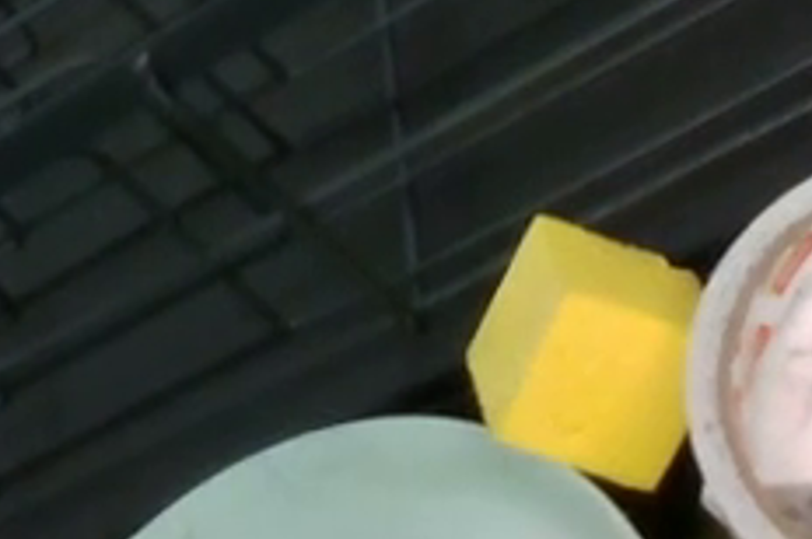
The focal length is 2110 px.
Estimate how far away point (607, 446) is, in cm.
43.4
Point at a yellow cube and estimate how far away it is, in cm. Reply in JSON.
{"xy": [579, 341], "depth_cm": 43.3}
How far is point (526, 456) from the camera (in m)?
0.446
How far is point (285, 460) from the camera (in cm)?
48.9
